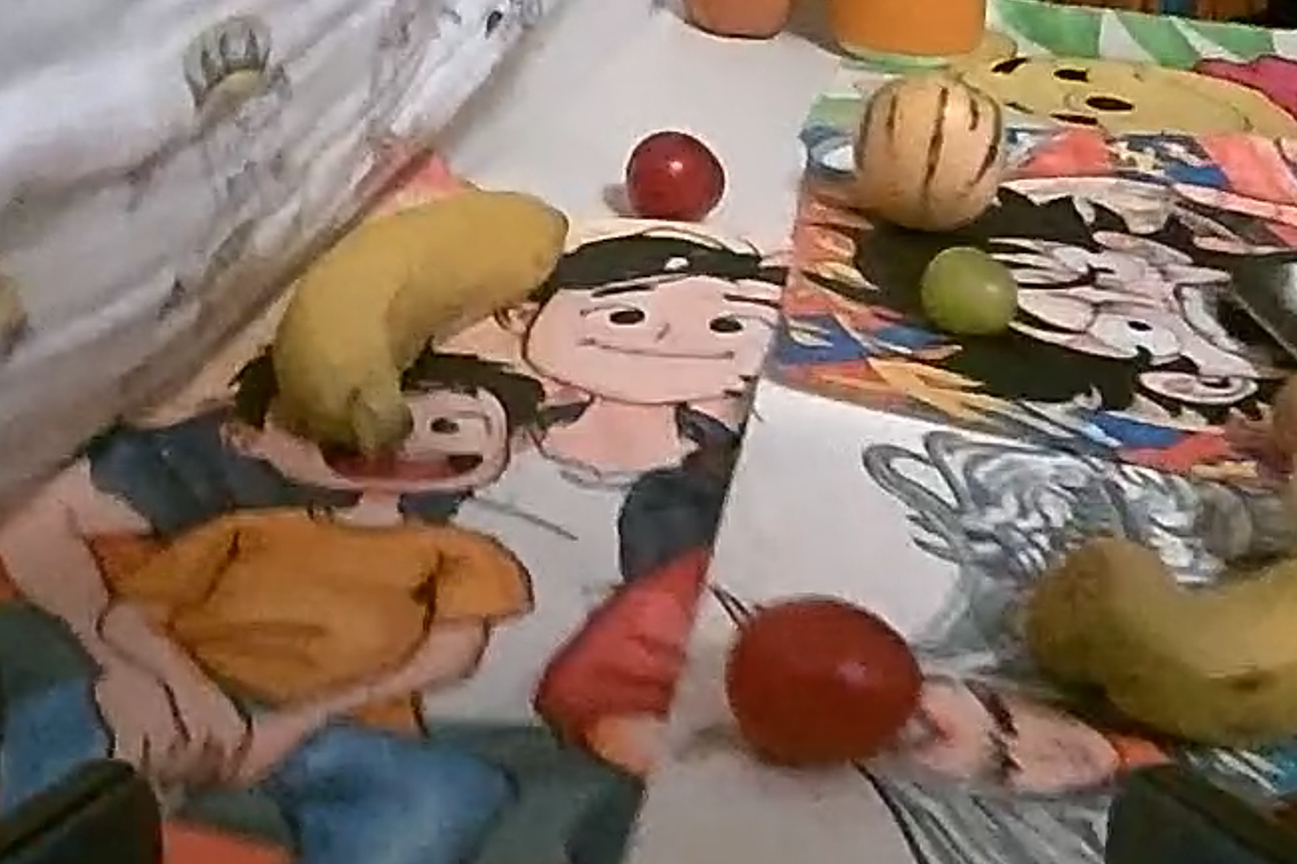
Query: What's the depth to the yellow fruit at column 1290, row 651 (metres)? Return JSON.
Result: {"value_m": 0.232}
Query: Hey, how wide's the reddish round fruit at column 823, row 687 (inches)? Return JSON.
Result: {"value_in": 1.2}
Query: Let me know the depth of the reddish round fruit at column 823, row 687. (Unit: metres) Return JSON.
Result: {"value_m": 0.229}
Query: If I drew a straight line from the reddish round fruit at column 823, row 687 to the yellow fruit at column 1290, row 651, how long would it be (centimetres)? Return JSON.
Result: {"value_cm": 8.2}
